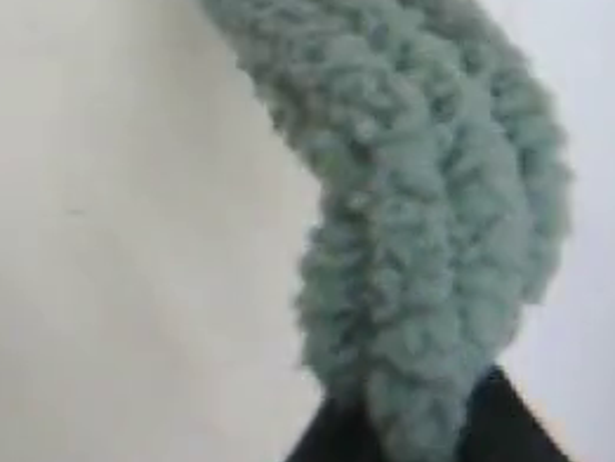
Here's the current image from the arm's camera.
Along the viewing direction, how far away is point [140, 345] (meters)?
The depth is 0.255 m.
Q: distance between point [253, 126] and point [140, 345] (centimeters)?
Somewhere around 5.4 cm.
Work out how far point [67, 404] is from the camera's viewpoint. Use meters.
Maybe 0.252 m.
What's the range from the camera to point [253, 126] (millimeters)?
257 mm, roughly.
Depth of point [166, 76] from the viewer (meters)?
Roughly 0.251 m from the viewpoint.
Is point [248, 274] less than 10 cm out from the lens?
nope
